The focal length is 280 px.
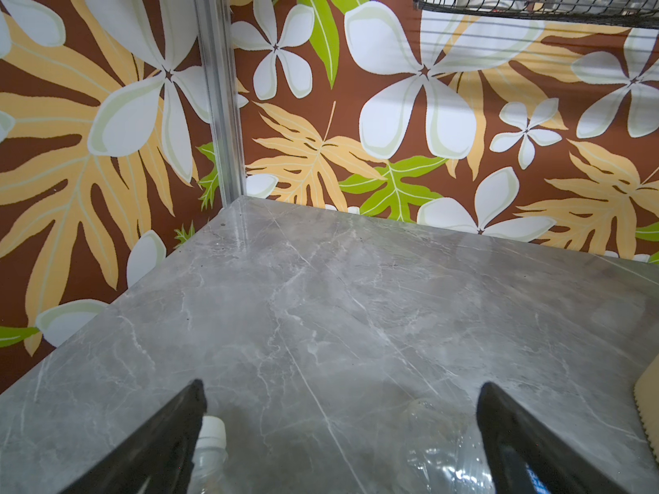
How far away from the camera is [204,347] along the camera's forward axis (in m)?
0.264

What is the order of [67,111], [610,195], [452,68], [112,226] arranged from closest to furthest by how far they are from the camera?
[67,111]
[112,226]
[452,68]
[610,195]

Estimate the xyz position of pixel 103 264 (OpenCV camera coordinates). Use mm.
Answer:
(-262, 19, 331)

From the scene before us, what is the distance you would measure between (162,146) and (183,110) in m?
0.065

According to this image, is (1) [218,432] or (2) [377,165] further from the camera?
(2) [377,165]

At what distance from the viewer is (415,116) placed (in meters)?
0.433

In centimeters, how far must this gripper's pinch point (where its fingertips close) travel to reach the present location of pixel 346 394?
15.5

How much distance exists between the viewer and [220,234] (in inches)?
16.61

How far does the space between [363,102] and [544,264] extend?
1.192 ft

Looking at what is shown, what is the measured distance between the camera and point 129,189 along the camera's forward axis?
0.349 metres

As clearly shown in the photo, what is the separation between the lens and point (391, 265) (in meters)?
0.382

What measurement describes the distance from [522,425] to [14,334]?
1.257 feet

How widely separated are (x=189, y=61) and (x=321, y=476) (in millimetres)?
496

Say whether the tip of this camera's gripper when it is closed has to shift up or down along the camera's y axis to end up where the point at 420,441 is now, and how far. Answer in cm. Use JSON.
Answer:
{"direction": "down", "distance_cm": 8.7}

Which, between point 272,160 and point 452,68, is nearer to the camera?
point 452,68

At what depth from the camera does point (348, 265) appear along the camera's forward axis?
37.7cm

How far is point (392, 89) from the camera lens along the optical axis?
0.423 meters

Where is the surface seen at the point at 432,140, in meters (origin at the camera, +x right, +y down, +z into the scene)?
(0.169, -0.163, 0.445)

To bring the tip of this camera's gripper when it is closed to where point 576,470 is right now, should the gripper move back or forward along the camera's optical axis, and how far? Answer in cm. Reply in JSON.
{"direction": "back", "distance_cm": 3.6}

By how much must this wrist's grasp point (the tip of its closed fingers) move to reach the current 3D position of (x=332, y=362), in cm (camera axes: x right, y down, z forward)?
(0.1, 5.0, 16.4)

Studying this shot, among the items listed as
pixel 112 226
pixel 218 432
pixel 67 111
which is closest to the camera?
pixel 218 432

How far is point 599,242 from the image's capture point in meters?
0.461

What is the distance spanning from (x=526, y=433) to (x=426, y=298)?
0.893ft

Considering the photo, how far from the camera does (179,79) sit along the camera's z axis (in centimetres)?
39.6

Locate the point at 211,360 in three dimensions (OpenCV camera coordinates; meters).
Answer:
(-0.105, 0.095, 0.254)

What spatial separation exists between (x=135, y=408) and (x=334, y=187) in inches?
16.11
